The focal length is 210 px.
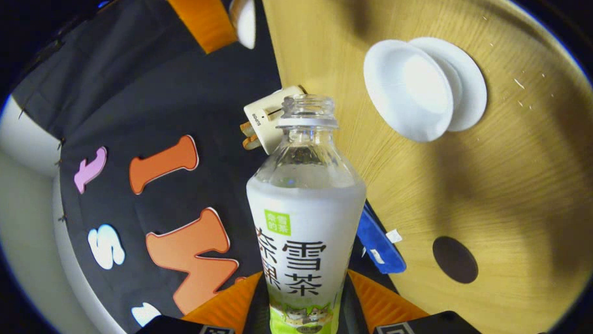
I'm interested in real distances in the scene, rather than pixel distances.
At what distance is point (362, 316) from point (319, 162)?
88mm

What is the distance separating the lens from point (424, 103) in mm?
134

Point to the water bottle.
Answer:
(304, 234)

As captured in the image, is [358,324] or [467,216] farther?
[467,216]

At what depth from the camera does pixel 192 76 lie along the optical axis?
21.16 inches

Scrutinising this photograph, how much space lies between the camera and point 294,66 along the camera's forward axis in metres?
0.462

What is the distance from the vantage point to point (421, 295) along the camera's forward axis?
353 millimetres

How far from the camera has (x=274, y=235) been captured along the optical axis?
8.9 centimetres

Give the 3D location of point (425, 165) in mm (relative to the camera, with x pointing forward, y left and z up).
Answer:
(226, -160, 6)

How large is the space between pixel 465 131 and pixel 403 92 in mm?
73

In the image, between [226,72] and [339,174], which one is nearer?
[339,174]

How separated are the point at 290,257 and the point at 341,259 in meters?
0.027

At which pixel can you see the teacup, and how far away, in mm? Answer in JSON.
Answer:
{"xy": [407, 97], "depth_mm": 147}

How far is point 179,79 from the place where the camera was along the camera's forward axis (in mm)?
532

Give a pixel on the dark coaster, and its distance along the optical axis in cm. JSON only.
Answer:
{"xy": [455, 259], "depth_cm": 21.3}

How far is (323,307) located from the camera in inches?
3.90

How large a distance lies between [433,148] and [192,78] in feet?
2.157

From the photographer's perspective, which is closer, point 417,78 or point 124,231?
point 417,78

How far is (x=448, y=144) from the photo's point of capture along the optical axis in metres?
0.173

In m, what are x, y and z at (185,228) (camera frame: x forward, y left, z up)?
(0.536, 0.336, -0.200)
